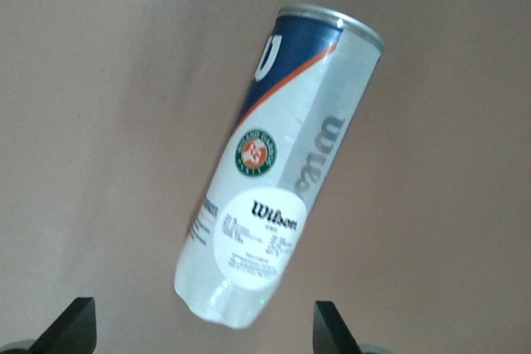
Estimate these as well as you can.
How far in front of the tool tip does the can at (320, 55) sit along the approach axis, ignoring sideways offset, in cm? ~6.4 centimeters
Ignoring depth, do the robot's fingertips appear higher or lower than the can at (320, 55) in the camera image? lower
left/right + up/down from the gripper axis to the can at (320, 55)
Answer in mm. 64 millimeters right, 131 millimeters up
